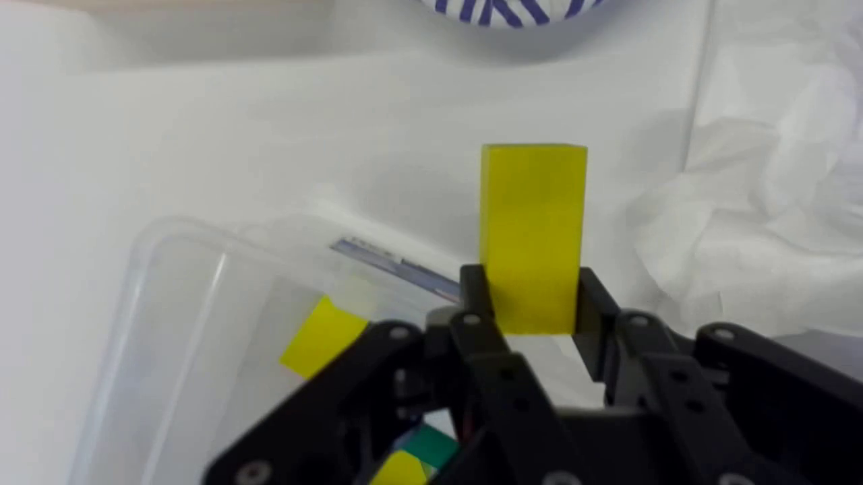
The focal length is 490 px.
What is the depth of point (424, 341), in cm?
12.3
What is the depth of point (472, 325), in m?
0.125
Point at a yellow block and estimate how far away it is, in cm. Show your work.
Pixel: (534, 174)
Endpoints: (528, 333), (534, 145)
Apparent size = √((534 − 528)² + (333 − 145)²) = 188 px
Actual size ≈ 5.7 cm
Distance = focal length × actual size ÷ apparent size = 490 × 5.7 ÷ 188 = 14.9 cm
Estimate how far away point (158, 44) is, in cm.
26.1
